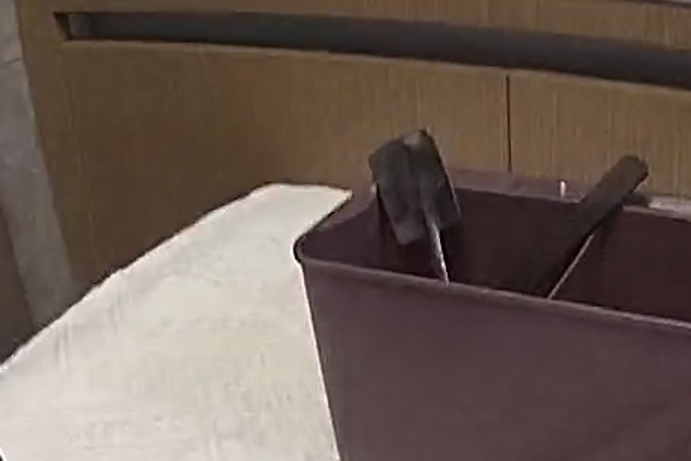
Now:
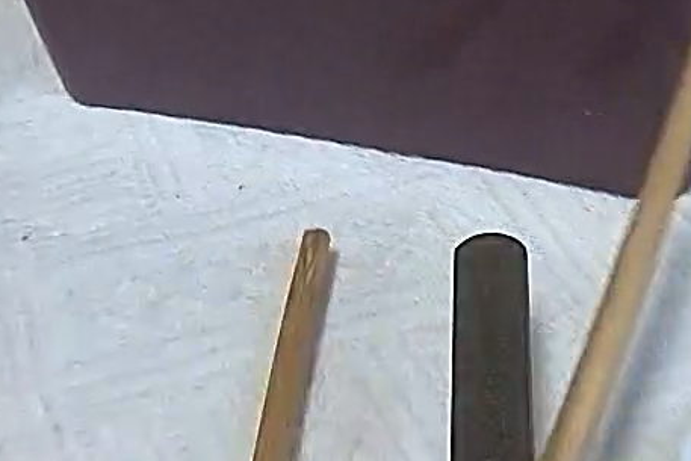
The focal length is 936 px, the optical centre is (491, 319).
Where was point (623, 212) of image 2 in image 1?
out of view
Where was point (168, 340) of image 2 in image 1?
out of view
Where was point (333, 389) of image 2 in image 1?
out of view
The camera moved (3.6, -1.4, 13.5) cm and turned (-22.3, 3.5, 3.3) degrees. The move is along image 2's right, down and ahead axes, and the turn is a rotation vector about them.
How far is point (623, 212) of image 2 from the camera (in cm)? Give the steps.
Same point in image 1: out of view, so can't triangulate
Depth ≈ 20.0 cm
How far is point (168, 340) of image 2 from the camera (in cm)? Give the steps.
Same point in image 1: out of view, so can't triangulate
Depth ≈ 18.5 cm
